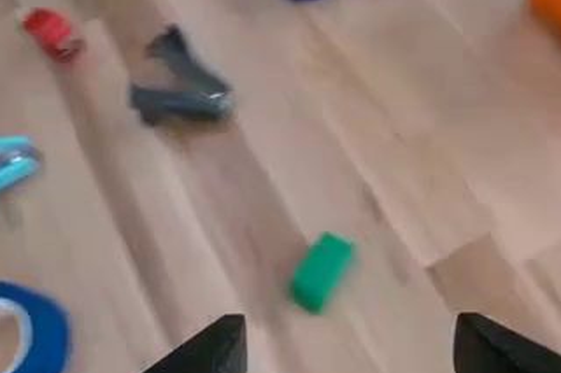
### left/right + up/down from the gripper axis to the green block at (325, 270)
left 0.1 inches, down 2.1 inches

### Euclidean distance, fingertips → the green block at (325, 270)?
6.5 inches

